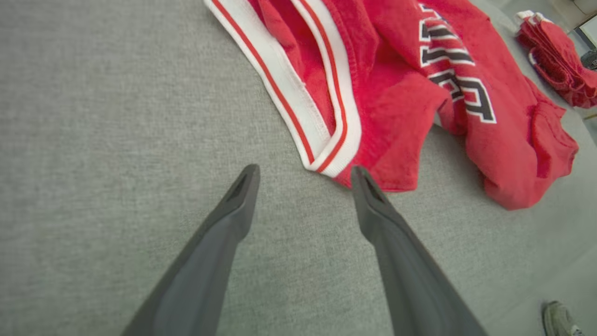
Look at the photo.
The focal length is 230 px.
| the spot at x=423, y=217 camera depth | 16.0 cm. |
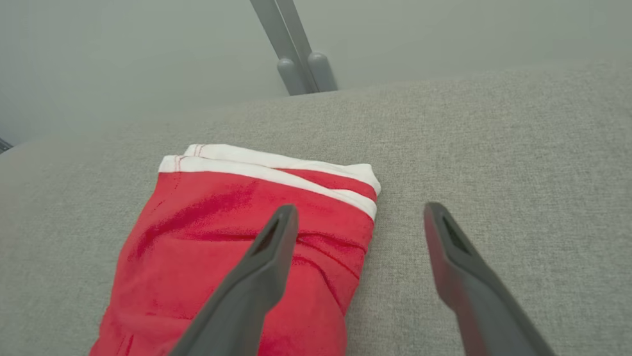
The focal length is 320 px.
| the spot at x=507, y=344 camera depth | 6.0 cm. |
